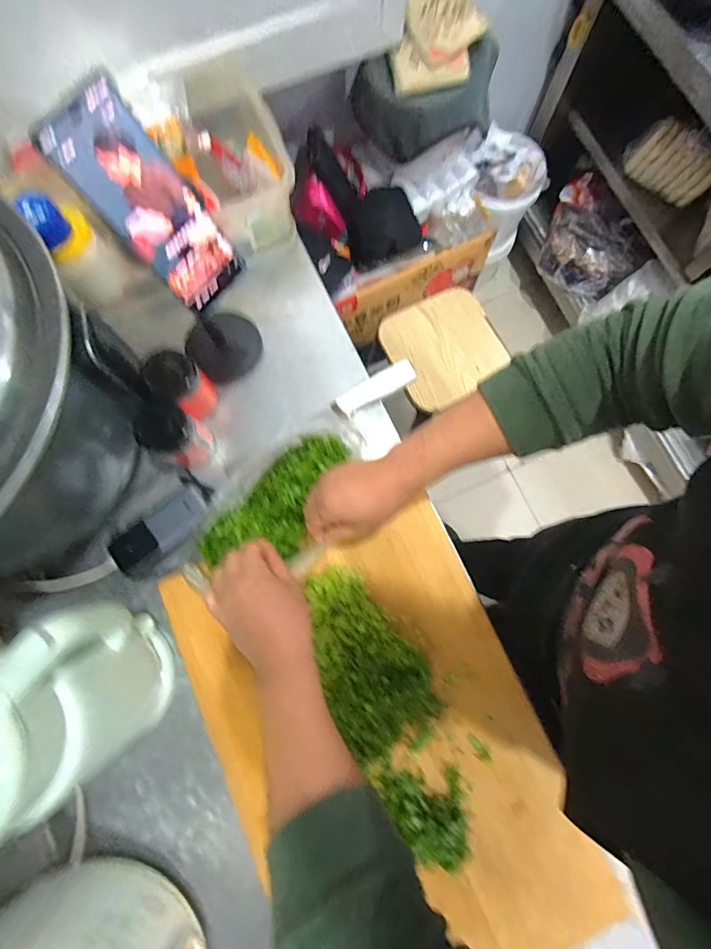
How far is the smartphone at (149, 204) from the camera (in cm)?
34.9
